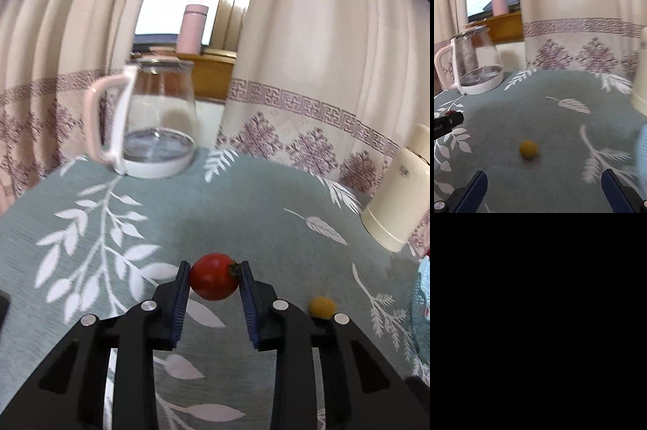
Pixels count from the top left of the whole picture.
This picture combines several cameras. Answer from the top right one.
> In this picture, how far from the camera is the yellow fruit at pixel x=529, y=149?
About 22.2 cm.
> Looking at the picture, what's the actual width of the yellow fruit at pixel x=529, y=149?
2.7 cm, roughly.
